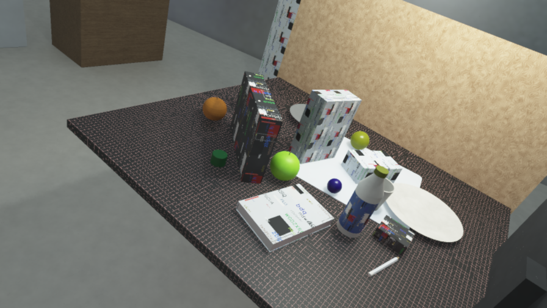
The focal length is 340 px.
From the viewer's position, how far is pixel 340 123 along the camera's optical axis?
1018 millimetres

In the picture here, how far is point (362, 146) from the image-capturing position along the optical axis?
1.186 metres

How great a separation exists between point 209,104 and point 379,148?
2.182 feet

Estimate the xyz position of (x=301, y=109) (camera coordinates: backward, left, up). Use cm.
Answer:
(-134.0, -11.0, 17.8)

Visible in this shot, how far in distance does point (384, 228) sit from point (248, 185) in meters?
0.356

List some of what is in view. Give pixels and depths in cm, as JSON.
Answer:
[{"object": "box", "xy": [323, 124], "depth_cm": 97.0}, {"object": "bottle", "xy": [362, 203], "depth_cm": 77.0}, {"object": "pencil", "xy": [383, 266], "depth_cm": 76.2}, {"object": "plate", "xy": [425, 213], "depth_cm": 99.7}]

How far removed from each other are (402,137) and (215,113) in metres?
0.760

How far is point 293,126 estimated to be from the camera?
1227 mm

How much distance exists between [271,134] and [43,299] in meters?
1.008

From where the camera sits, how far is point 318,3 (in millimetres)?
1395

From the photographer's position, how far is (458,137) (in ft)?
4.045

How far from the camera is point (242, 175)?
2.868 ft

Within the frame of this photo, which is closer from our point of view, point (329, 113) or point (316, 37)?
point (329, 113)

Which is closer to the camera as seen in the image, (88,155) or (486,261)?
(486,261)

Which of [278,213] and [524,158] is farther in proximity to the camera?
[524,158]

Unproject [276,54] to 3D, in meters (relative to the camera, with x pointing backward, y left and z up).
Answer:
(-2.772, -0.023, 0.815)

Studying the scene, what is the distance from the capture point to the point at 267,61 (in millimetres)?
2844

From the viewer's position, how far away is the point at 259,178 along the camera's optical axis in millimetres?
881
